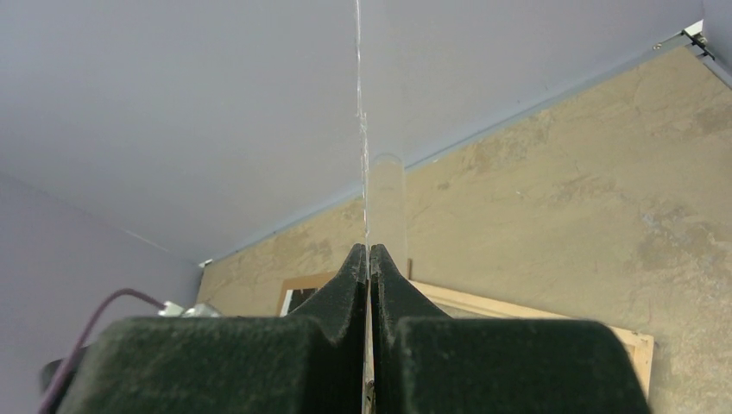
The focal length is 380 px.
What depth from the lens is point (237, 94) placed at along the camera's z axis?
2.073ft

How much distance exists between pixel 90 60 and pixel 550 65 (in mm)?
731

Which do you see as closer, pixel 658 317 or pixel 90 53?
pixel 658 317

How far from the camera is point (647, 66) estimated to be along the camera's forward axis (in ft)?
1.841

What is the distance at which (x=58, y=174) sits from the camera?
2.490 feet

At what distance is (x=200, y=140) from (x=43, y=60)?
24.7 cm

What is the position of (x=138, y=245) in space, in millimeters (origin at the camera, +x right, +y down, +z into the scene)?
(-589, 81, 934)

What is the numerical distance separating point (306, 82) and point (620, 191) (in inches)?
19.36

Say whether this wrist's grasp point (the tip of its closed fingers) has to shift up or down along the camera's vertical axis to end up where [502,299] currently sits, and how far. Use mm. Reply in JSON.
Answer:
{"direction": "down", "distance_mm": 103}

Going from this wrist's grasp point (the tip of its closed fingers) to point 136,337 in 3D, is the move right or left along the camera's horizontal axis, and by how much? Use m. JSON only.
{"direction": "left", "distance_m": 0.019}

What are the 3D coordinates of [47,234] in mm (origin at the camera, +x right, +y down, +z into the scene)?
(-683, 44, 775)

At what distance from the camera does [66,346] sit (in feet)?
2.414

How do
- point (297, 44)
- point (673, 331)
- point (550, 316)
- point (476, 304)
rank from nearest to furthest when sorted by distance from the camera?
1. point (673, 331)
2. point (550, 316)
3. point (476, 304)
4. point (297, 44)

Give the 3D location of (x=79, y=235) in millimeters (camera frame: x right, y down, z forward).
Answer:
(-655, 49, 828)

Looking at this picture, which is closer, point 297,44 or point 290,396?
point 290,396

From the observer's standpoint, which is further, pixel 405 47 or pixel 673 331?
pixel 405 47

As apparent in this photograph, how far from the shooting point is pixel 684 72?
0.524m

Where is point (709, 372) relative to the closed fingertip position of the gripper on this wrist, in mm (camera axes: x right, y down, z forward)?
(328, 139, 209)

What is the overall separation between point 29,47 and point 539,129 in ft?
2.628

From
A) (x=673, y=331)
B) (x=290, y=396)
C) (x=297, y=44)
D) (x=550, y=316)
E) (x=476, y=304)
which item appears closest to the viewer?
(x=290, y=396)

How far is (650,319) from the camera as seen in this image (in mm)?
406

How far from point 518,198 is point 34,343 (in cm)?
91.1

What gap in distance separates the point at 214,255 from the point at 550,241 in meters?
0.838

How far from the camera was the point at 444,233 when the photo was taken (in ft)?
2.034

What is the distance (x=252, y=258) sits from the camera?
0.905 m

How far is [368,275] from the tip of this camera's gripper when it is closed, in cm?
4.2

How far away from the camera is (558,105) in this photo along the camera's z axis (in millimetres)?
619
